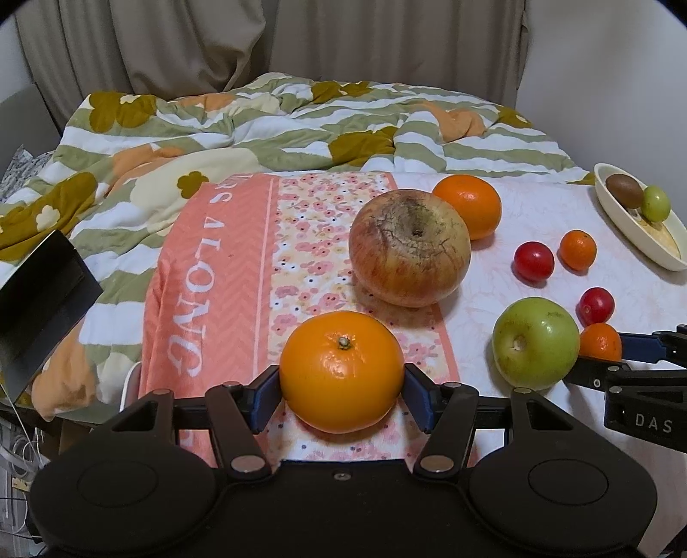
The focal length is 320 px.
Where in the image do you see a pink towel, and how far from the camera (in millimeters)? Return JSON.

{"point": [223, 275], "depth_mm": 211}

Estimate depth: the spot at (x=368, y=70). Measure in millimeters. Return JSON.

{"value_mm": 1104}

